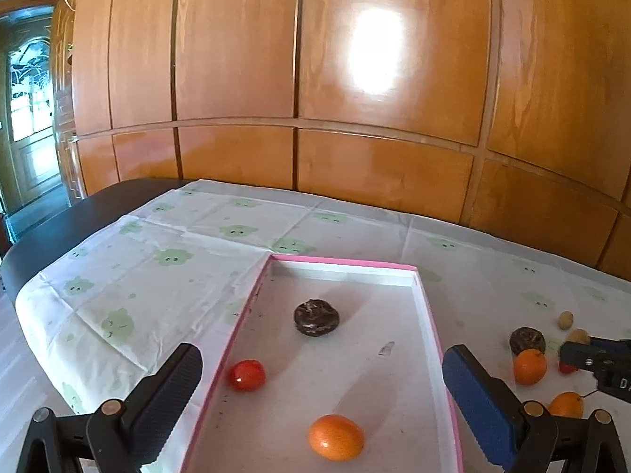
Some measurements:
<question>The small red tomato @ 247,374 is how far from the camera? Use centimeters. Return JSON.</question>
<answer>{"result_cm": 21.9}</answer>
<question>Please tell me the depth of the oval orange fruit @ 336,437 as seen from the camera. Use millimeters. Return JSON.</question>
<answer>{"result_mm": 168}</answer>
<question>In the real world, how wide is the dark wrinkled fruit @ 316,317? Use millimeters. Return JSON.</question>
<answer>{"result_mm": 44}</answer>
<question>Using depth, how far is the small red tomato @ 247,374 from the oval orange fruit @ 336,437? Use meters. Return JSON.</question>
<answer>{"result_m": 0.091}</answer>
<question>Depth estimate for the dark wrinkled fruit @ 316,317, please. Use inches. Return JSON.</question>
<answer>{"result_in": 10.9}</answer>
